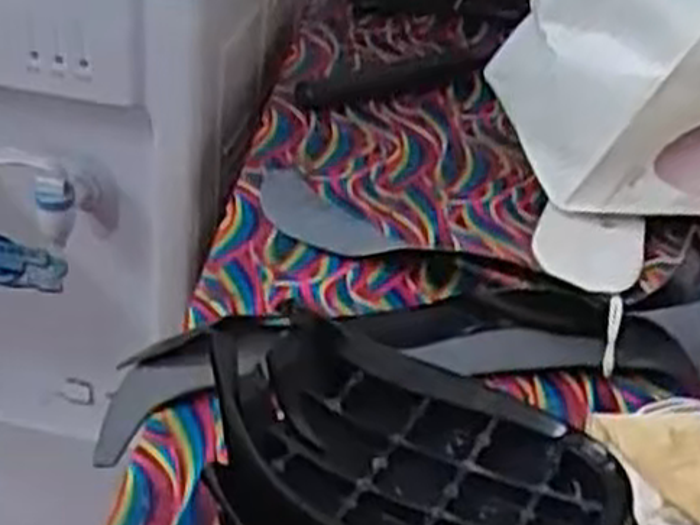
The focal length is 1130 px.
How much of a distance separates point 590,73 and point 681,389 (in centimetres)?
18.8

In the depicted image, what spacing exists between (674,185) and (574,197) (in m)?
0.053

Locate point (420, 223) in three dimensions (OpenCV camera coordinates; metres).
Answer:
(0.038, -0.021, 0.625)

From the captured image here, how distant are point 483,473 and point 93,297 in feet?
1.726

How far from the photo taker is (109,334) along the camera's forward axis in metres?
0.848

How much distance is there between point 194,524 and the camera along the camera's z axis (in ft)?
1.475

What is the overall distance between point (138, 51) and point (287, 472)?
0.386m

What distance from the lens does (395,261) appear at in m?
0.589

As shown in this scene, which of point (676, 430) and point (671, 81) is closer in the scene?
point (676, 430)

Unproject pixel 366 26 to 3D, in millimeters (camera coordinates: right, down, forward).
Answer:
(12, -172, 828)

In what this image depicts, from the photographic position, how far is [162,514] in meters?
0.441

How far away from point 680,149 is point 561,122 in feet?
0.213

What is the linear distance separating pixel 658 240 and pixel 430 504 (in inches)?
13.30

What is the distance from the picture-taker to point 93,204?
2.514 feet

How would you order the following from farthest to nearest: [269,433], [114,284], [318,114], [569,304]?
[114,284]
[318,114]
[569,304]
[269,433]

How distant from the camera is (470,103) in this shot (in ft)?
2.483

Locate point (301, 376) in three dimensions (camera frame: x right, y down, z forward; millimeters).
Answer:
(-16, 37, 367)

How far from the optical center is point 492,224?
641mm

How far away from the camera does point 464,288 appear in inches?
22.85

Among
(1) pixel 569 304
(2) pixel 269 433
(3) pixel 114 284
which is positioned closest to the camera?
(2) pixel 269 433

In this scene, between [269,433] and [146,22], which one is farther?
[146,22]

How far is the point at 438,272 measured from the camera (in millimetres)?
588

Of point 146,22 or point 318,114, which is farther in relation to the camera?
point 318,114
